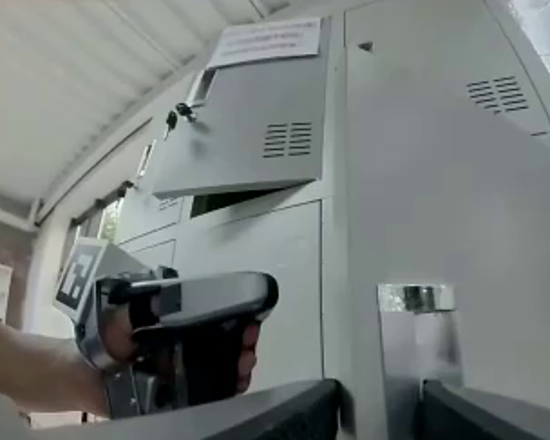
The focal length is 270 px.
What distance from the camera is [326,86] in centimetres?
42.9

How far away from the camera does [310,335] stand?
287mm

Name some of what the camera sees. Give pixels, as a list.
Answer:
- tall grey metal locker door (469, 154)

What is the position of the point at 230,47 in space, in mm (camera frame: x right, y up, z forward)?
(-108, 343, 546)

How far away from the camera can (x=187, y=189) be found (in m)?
0.419

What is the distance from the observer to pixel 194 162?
1.426 feet

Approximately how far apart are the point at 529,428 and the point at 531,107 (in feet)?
1.137

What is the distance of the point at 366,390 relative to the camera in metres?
0.090

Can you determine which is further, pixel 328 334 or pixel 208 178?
pixel 208 178

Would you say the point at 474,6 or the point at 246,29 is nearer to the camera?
the point at 474,6

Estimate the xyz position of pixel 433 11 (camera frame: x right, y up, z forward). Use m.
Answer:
(0.237, 0.378, 0.369)

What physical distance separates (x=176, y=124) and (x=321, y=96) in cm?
22.8

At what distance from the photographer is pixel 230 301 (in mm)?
189

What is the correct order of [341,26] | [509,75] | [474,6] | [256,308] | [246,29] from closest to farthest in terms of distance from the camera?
[256,308], [509,75], [474,6], [341,26], [246,29]

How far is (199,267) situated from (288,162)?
0.685 feet

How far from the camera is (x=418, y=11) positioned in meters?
0.389

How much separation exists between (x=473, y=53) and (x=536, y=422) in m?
0.439

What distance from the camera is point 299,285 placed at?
31.9cm
